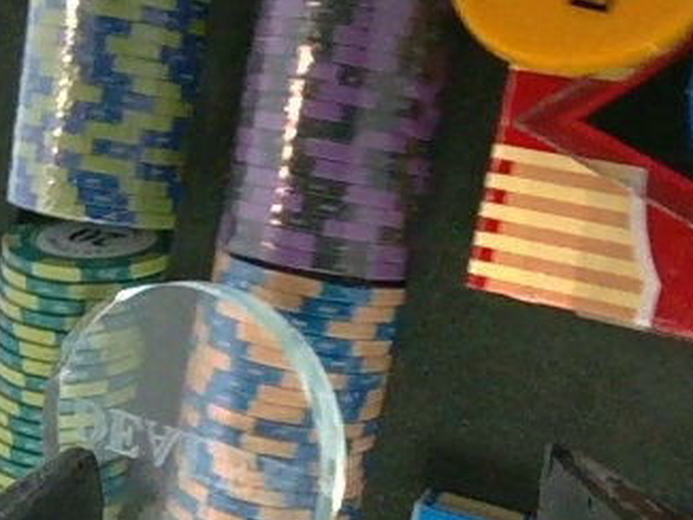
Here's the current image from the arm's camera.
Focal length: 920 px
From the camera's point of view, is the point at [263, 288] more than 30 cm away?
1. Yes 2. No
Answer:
2
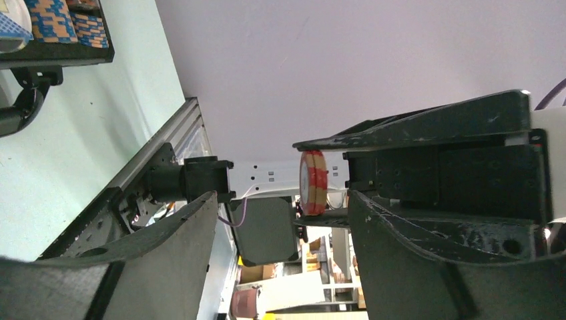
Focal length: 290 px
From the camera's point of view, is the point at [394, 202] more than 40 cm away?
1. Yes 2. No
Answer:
2
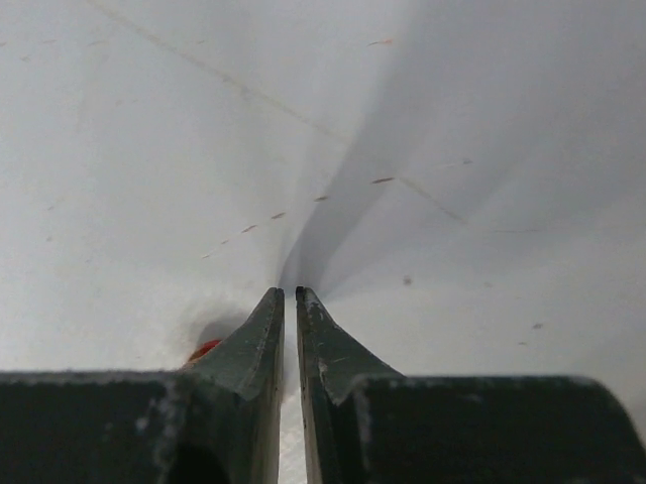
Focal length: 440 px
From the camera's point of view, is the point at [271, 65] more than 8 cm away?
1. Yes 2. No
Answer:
1
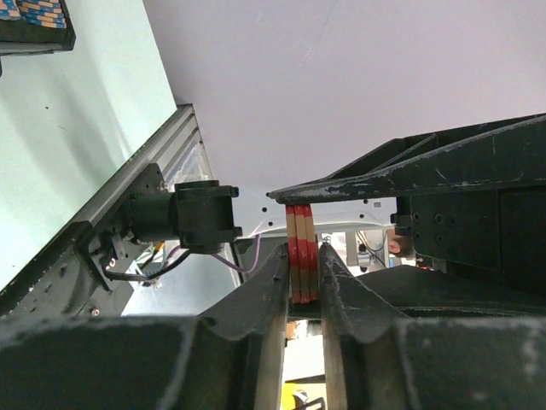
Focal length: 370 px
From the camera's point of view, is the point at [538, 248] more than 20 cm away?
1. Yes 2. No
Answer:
2
